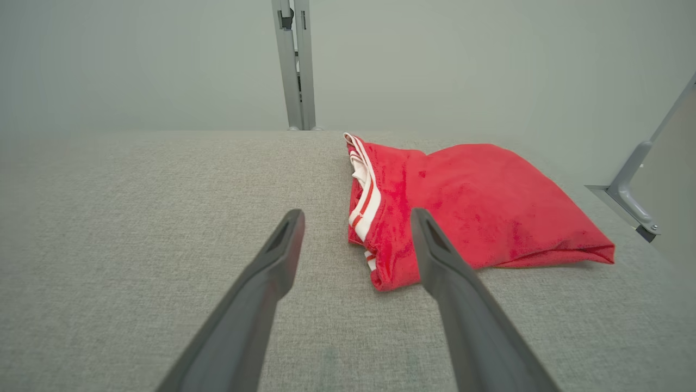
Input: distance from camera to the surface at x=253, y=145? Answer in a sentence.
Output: The camera is separated from the surface at x=253, y=145 by 0.334 m.
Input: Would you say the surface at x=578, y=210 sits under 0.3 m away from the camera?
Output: yep
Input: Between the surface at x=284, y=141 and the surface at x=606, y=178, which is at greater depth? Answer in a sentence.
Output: Between the surface at x=284, y=141 and the surface at x=606, y=178, the object deeper in the scene is the surface at x=606, y=178.
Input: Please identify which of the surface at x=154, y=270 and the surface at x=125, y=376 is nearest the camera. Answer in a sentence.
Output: Between the surface at x=125, y=376 and the surface at x=154, y=270, the nearer to the camera turns out to be the surface at x=125, y=376.
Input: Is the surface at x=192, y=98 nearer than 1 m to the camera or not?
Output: yep
